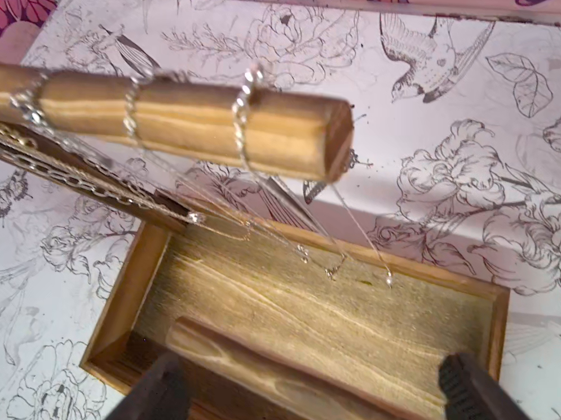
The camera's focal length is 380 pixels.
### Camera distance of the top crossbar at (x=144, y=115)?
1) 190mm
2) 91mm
2

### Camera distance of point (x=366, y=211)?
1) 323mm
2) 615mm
1

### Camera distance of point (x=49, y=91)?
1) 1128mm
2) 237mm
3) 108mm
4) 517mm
3

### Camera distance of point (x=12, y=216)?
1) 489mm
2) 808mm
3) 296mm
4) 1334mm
1

